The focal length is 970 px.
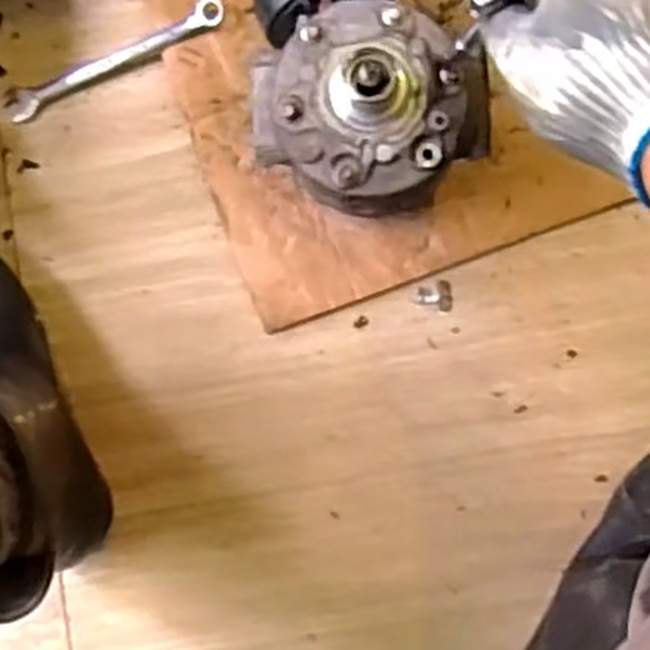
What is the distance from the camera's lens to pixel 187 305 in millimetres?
702

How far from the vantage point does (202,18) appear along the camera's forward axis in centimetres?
70.4

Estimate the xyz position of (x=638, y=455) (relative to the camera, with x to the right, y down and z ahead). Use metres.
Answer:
(0.226, 0.093, 0.688)

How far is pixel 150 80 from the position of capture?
71.8 centimetres

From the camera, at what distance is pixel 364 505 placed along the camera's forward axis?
0.70 meters

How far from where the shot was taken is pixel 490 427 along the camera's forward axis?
2.299 ft

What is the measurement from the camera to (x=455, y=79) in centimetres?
55.4

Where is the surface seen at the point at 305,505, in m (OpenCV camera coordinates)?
(-0.013, 0.129, 0.701)

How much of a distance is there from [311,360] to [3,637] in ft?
0.95

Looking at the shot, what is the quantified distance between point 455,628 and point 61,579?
27.7cm

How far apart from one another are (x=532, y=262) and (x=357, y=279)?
0.13m

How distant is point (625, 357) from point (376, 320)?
18.2 cm

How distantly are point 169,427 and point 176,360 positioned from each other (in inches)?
1.86

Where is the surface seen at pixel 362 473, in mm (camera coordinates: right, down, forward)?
(27, 106, 700)

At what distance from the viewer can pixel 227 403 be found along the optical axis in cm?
69.9

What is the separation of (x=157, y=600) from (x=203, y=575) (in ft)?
0.12

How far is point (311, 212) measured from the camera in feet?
2.31

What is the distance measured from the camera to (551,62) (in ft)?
1.26
